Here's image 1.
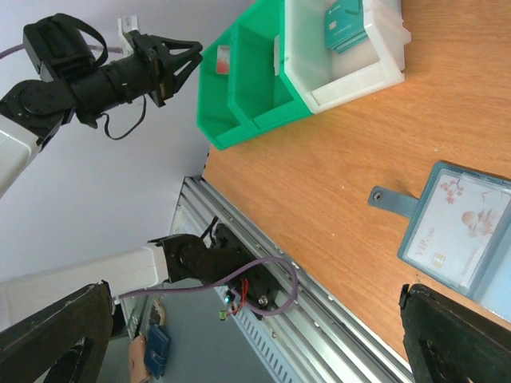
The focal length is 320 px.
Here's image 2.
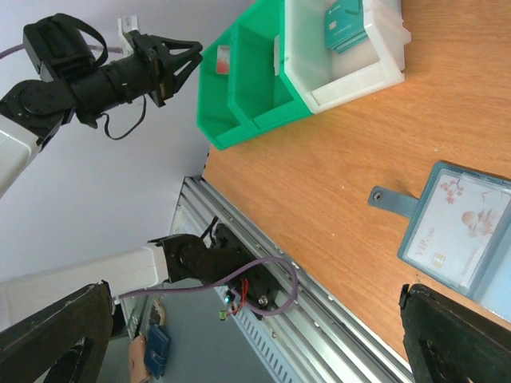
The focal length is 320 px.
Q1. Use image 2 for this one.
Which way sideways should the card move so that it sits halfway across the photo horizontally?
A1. left

